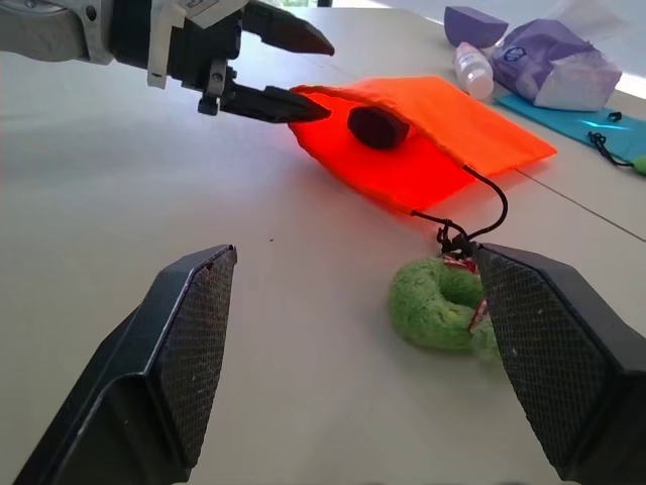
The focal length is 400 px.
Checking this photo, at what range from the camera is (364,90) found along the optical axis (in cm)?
26.7

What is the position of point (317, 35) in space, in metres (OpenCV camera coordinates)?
(0.000, -0.147, 0.283)

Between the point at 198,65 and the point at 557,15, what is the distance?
469mm

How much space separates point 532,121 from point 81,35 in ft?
1.384

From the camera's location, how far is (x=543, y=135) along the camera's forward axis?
0.402 m

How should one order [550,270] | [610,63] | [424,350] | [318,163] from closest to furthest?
[550,270], [424,350], [318,163], [610,63]

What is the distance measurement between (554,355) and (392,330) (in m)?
0.111

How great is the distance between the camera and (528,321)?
0.250ft

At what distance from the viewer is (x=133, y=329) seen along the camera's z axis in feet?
0.210

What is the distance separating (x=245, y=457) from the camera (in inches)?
4.86

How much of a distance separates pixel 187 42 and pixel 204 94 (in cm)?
2.9

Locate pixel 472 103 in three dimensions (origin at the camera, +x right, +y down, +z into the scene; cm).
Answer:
(14.2, -12.5, 36.1)

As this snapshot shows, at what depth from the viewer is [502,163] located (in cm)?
30.6

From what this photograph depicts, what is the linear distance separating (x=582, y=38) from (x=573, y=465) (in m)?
0.532

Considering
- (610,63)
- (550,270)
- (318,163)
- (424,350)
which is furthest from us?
(610,63)

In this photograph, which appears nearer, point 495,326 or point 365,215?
point 495,326

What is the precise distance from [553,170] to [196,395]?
0.366 m

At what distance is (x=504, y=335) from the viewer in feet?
0.285

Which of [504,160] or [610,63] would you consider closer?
[504,160]

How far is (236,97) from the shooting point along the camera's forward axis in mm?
245

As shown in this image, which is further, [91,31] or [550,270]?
[91,31]

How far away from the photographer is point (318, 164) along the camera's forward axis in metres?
0.291

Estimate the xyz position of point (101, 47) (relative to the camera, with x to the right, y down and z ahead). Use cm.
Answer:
(-12.1, -10.8, 22.1)
